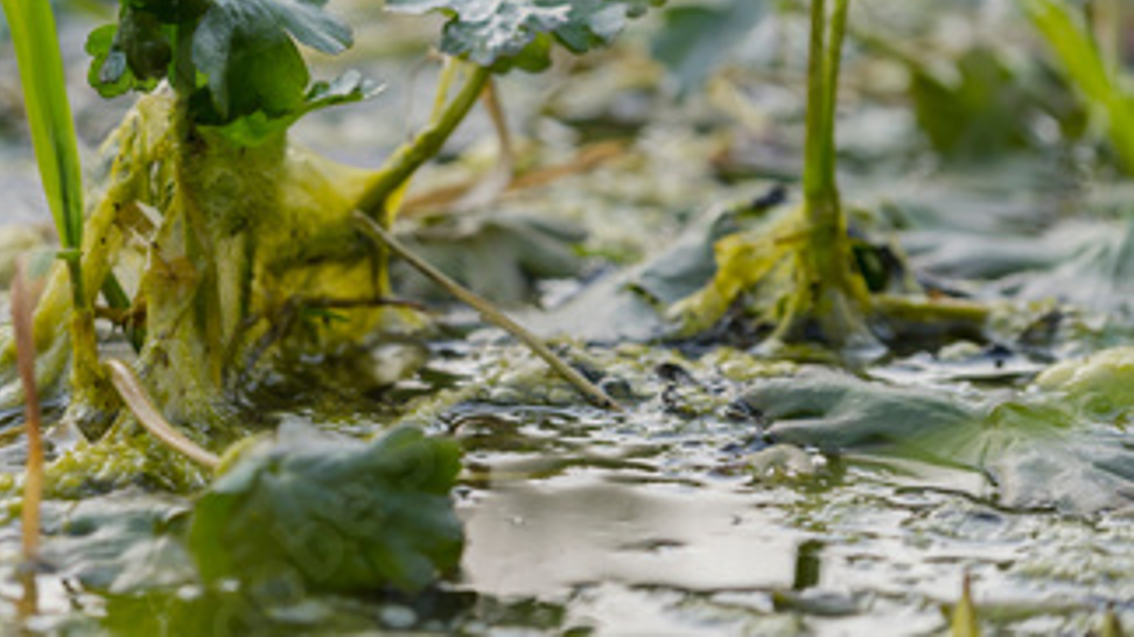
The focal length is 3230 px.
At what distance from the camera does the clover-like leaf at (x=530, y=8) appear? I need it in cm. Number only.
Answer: 51.0
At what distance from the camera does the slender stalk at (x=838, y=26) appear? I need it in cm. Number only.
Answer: 53.8
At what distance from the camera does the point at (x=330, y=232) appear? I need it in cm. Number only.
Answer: 53.1
